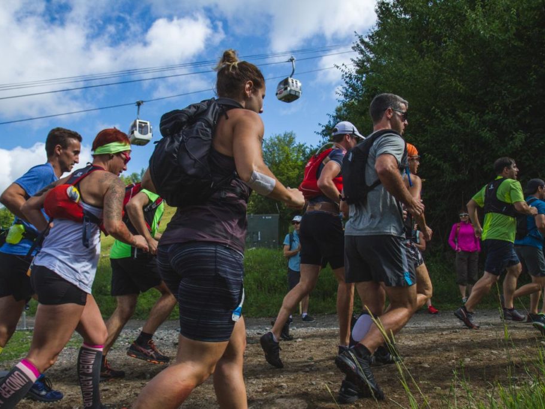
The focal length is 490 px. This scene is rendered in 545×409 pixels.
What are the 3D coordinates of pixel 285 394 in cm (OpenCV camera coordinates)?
(10, 140, 360)

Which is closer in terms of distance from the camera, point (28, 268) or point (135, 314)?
point (28, 268)

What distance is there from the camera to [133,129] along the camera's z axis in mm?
17239

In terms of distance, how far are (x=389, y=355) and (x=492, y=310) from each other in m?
5.76

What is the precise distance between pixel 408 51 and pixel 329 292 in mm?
8537

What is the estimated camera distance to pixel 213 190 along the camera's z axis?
2312mm

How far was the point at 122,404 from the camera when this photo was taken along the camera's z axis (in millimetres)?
3660

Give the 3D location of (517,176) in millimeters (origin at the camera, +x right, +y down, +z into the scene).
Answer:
(5844, -664, 11643)

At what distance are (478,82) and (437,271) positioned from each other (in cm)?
505

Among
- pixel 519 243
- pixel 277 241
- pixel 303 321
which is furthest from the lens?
pixel 277 241

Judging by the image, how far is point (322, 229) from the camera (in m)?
4.83

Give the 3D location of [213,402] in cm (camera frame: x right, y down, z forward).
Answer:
(-43, 143, 355)

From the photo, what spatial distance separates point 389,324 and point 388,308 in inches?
11.0

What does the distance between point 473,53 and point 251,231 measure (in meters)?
23.0

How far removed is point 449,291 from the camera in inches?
429

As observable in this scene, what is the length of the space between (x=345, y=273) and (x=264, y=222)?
2950 centimetres

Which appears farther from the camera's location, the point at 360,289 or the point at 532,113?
the point at 532,113

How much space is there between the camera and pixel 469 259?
10425mm

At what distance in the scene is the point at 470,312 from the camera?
6356 millimetres

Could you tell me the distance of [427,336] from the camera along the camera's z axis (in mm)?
5778

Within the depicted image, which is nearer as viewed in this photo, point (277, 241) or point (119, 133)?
point (119, 133)

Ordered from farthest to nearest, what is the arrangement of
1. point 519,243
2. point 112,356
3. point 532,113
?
point 532,113
point 519,243
point 112,356

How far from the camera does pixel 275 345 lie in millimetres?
4414
